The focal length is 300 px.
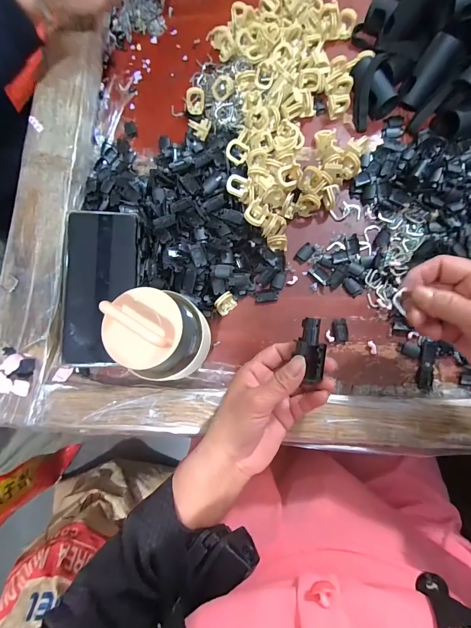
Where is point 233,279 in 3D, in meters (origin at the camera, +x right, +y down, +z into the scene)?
(-0.002, -0.036, 0.324)

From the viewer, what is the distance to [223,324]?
0.327 m

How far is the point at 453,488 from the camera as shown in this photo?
0.468 m

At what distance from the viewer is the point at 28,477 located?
0.765 metres

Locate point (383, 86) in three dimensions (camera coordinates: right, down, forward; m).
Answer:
(0.164, -0.253, 0.337)

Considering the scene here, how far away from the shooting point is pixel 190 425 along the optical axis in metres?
0.300

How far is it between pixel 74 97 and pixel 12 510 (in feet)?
2.868

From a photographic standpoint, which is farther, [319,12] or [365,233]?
[319,12]

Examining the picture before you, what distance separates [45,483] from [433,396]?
1.046 m

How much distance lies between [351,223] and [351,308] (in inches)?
3.79

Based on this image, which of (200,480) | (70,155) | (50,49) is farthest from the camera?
(50,49)

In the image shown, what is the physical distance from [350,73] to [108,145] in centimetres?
29.8

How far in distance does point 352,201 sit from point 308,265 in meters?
0.090

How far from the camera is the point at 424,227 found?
0.322 metres

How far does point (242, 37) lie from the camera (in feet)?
1.176

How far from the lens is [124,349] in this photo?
0.716 ft

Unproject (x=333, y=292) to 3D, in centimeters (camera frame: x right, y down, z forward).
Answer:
(10.5, -2.3, 32.7)

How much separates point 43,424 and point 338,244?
0.357m

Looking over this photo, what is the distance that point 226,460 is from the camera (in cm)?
23.5

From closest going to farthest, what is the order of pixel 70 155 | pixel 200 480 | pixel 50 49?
pixel 200 480 → pixel 70 155 → pixel 50 49

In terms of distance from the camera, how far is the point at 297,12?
1.222 ft

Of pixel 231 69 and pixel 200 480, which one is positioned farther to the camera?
pixel 231 69

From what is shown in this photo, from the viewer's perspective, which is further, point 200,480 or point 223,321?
point 223,321
